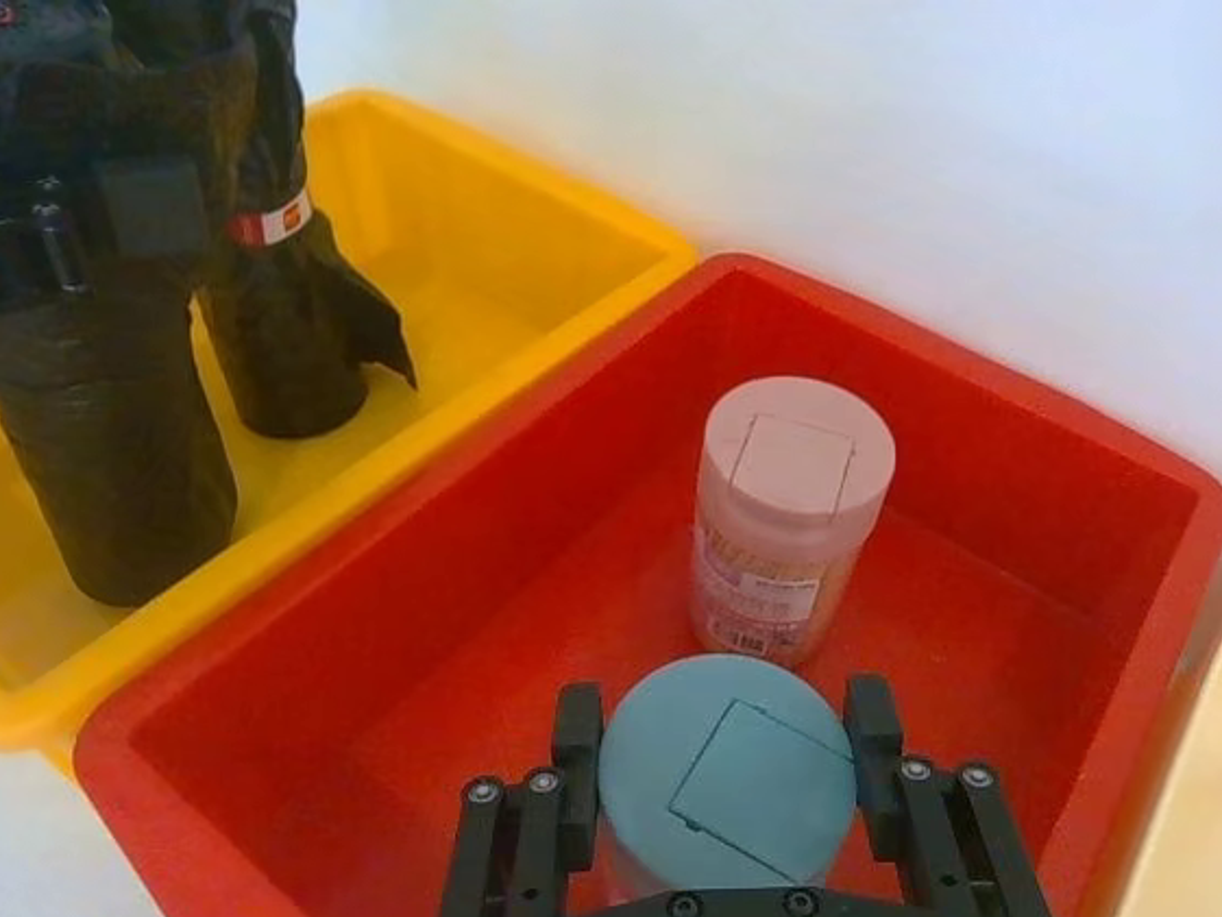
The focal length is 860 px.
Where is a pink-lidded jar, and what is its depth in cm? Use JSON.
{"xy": [800, 451], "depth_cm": 21.6}
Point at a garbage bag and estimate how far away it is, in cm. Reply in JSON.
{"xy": [112, 153], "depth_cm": 16.9}
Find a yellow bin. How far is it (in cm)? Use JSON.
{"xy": [504, 260], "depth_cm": 34.5}
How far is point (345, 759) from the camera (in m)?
0.238
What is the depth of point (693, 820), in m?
0.146
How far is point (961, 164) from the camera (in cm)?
24.2
